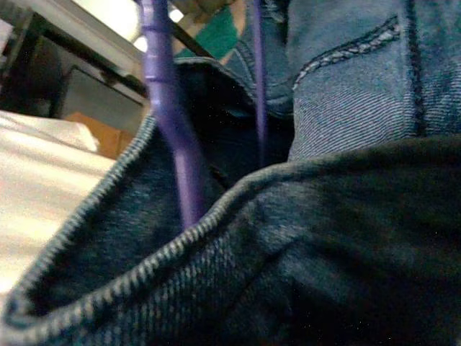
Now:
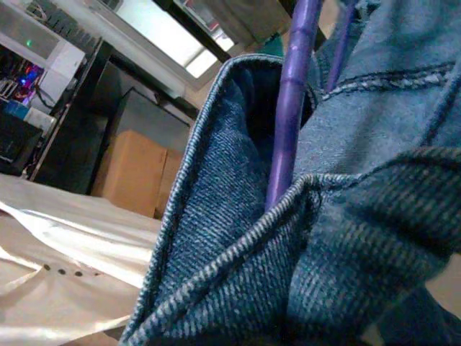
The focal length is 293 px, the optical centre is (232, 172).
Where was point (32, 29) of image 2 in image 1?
out of view
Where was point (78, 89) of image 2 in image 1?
[9, 69]
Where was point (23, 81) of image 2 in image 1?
out of view
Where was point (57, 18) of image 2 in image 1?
out of view
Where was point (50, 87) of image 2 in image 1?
out of view
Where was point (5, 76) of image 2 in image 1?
out of view
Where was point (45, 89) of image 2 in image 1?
out of view
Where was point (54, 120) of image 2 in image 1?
out of view
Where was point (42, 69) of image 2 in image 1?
out of view
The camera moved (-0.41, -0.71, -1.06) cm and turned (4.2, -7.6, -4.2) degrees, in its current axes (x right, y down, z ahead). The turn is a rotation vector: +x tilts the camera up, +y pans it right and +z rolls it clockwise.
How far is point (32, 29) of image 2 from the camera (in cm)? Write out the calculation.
In image 1: out of view, so can't triangulate
Estimated depth ≈ 107.9 cm
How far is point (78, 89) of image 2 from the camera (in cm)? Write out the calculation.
In image 1: (9, 69)
Lens distortion: small
Corrected for the turn = (9, 69) rotated by (-4.2, 7.6, 4.2) degrees = (75, 87)
Parallax in x = 75 − 78 = -3 px, too small to triangulate
Estimated depth ≈ 110.6 cm
